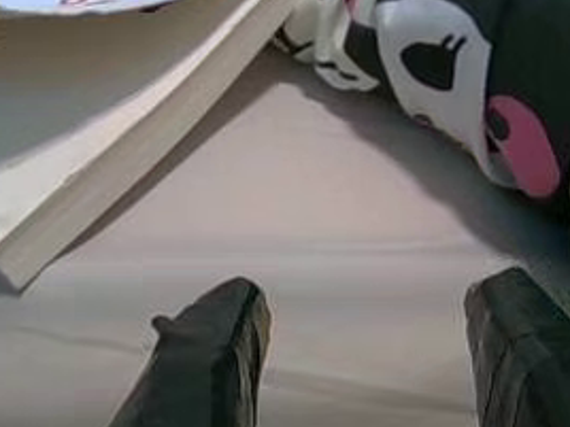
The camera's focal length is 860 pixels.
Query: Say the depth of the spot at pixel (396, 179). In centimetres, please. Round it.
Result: 29cm
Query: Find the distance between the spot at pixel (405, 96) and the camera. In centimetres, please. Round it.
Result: 29cm
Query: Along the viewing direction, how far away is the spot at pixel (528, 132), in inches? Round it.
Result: 10in
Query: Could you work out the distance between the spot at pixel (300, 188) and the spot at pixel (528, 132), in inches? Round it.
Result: 3in
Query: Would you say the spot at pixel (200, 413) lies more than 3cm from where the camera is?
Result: yes
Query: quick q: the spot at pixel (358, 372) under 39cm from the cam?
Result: yes
